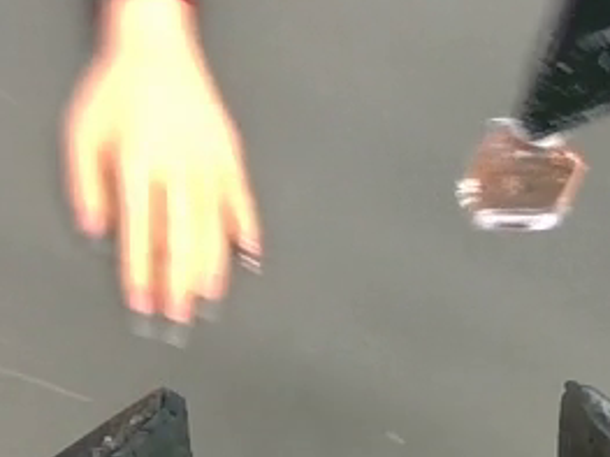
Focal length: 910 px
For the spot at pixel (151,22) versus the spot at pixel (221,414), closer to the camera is the spot at pixel (221,414).
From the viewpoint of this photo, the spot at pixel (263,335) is 17.9 inches away.
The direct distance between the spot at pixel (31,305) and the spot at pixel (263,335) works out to 4.5 inches.
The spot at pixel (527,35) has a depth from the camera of 24.2 inches.
